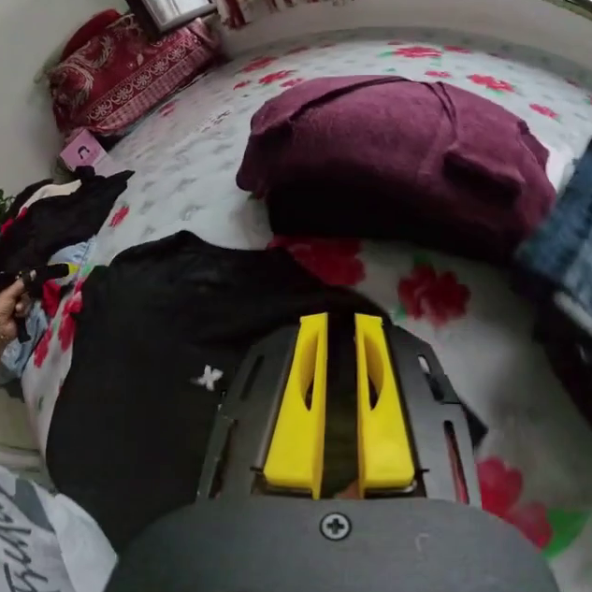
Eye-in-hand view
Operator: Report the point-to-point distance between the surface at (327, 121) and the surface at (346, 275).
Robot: Approximately 224 mm.
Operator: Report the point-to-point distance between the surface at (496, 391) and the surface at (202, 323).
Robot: Approximately 437 mm.
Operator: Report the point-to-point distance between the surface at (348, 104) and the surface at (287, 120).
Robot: Approximately 97 mm.
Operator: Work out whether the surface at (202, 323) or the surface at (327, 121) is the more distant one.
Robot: The surface at (202, 323) is more distant.
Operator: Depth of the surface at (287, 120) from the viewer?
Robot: 335 mm, roughly.
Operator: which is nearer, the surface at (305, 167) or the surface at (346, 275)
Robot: The surface at (305, 167), by the look of it.
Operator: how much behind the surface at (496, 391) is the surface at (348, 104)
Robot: Approximately 92 mm.
